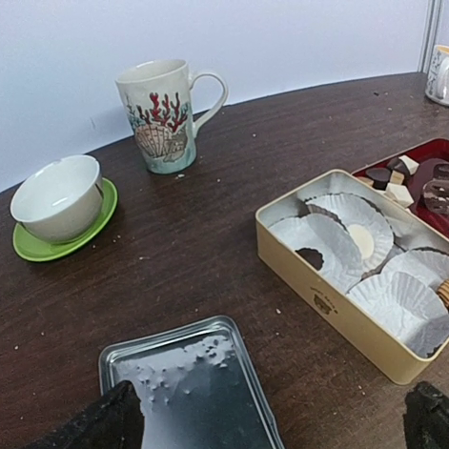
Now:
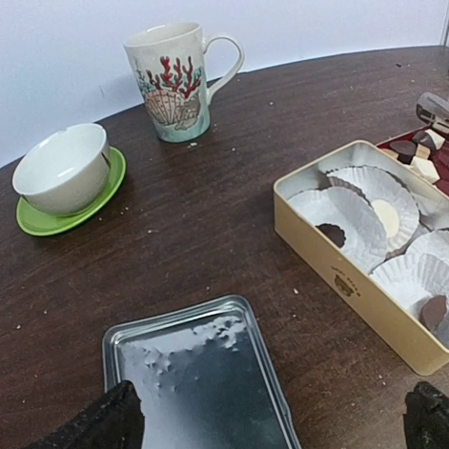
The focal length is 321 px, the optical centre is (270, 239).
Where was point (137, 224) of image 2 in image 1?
[129, 251]
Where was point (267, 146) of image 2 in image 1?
[250, 177]
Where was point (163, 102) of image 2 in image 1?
[152, 136]
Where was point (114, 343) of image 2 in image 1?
[110, 362]
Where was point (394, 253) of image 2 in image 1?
[370, 273]
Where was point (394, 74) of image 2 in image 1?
[371, 103]
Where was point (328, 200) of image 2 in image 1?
[307, 226]
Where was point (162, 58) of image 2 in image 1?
[151, 94]
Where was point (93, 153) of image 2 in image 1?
[88, 183]
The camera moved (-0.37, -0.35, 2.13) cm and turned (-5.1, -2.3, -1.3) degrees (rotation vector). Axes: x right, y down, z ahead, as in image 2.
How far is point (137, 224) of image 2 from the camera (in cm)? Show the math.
Same point in image 1: (129, 251)
Lens distortion: too large to triangulate
Depth by eye ~ 30.4 cm
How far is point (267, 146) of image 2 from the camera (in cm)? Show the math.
Same point in image 1: (250, 177)
Lens distortion: small
Corrected for the turn = (250, 177) rotated by (5.1, 2.3, 1.3) degrees = (264, 147)
Shift in x = 264 - 267 = -3 px, too small to triangulate
Depth by eye ~ 37.3 cm
